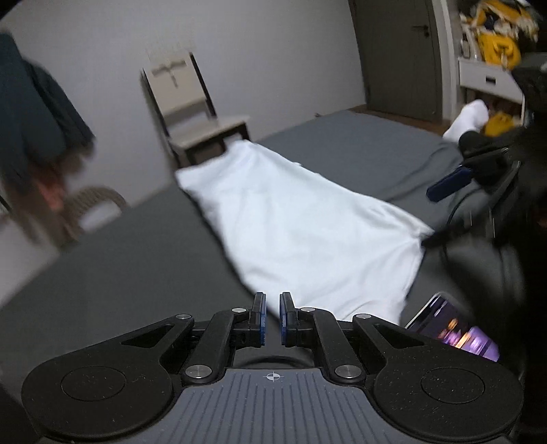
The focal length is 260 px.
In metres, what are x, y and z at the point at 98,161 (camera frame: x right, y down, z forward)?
(-1.072, -0.480, 1.294)

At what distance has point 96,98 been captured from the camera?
1098 millimetres

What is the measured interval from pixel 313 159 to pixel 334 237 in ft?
0.921

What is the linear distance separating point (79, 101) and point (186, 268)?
147.9cm

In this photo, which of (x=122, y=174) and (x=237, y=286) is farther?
(x=122, y=174)

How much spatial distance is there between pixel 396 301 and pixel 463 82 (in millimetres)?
1749

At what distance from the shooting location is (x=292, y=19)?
1.496 metres

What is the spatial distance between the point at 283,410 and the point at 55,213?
1739 mm

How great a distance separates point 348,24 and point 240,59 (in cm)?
126.5

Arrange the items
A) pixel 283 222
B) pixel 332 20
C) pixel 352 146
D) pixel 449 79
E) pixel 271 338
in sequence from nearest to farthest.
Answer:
1. pixel 271 338
2. pixel 283 222
3. pixel 352 146
4. pixel 449 79
5. pixel 332 20

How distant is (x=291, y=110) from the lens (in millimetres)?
1907

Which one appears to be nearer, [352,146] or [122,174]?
[352,146]

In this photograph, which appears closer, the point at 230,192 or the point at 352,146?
the point at 230,192

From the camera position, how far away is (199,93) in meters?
1.387

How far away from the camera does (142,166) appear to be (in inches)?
58.60

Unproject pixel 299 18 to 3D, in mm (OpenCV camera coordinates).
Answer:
(228, -1780, 1516)

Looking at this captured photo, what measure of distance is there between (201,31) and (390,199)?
1685 millimetres

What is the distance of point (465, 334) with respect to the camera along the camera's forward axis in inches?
7.10

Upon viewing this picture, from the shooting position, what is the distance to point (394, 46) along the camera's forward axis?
1.566 m

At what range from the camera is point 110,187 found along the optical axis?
4.650 feet

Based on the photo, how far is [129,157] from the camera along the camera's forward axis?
4.629 feet

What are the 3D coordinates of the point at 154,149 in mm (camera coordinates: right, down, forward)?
(-758, -582, 1487)

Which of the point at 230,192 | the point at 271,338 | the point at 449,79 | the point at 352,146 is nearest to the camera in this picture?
the point at 271,338
